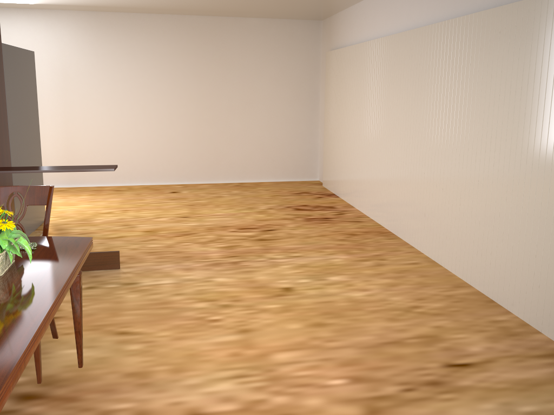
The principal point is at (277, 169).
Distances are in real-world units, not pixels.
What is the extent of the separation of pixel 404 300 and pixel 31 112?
3875 millimetres

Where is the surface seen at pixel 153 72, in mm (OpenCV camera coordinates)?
(-1775, -1389, 6867)

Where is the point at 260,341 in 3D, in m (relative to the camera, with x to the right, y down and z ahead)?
(-0.09, 0.97, 2.68)

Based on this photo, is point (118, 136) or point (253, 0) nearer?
point (253, 0)

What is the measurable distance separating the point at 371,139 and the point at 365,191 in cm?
62

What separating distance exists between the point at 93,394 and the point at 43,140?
5340 mm

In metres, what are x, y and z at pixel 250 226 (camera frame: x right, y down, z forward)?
(-0.28, 0.59, 4.97)

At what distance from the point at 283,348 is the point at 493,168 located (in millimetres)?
1830

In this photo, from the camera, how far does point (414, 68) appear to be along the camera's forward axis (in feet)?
14.0

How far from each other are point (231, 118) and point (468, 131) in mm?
4275

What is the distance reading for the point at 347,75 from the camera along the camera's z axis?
236 inches

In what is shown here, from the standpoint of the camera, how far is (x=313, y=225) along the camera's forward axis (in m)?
5.01

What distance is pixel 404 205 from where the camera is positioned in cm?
452

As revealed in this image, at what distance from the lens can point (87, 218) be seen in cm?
522

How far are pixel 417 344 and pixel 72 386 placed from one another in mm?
1796

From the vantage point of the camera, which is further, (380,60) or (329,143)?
(329,143)

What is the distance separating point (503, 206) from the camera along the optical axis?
312 cm

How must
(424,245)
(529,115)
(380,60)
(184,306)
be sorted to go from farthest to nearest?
(380,60)
(424,245)
(184,306)
(529,115)

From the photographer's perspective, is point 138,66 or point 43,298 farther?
point 138,66

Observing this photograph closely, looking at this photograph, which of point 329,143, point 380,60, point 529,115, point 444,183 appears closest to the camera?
point 529,115

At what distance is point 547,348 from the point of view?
8.66 feet

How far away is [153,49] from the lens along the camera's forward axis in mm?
6819

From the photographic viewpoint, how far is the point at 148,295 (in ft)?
10.7
